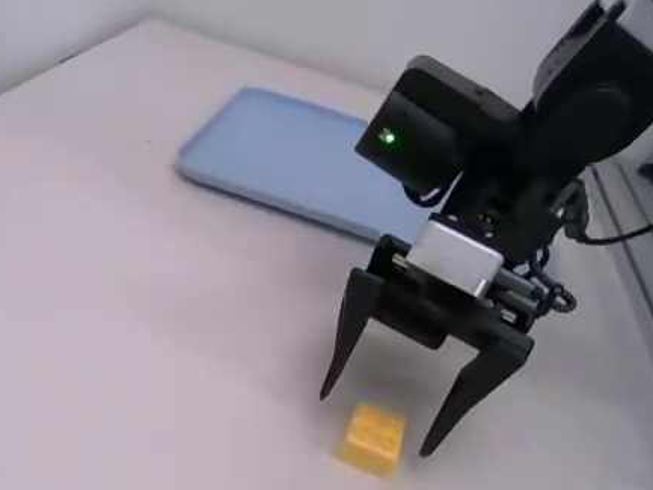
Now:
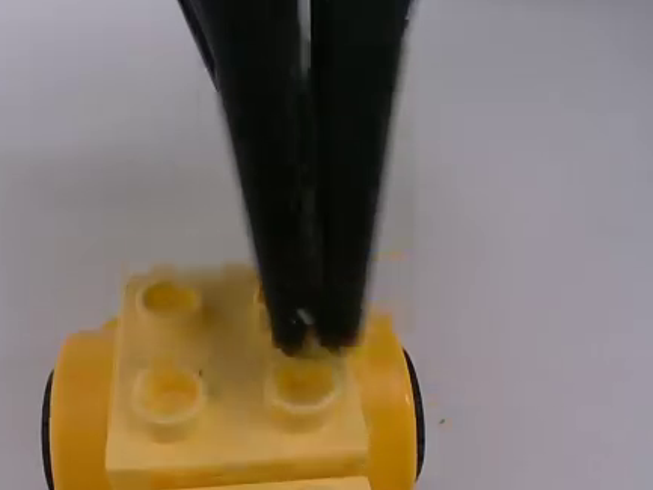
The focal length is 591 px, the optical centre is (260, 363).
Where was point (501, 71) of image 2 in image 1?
[508, 429]
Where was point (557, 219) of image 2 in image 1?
out of view
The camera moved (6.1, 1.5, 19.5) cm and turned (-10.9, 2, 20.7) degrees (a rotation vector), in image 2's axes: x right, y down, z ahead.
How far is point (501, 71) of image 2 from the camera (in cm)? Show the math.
Same point in image 1: (508, 429)
Lens distortion: small
With the camera's turn undone = (508, 429) rotated by (10.9, -2, -20.7) degrees = (474, 230)
Shift in y = 230 − 71 = 159 px
Pixels from centre = 230 − 363 = -133 px
Depth = (focal length × move down − pixels from centre × move ahead) ÷ shift = (591 × 1.5 − (-133) × 19.5) ÷ 159 = (886.5 − (-2593.5)) ÷ 159 = 3480 ÷ 159 = 21.9 cm
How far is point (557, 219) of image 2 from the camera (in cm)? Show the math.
Same point in image 1: out of view, so can't triangulate
Estimated depth ≈ 16.3 cm
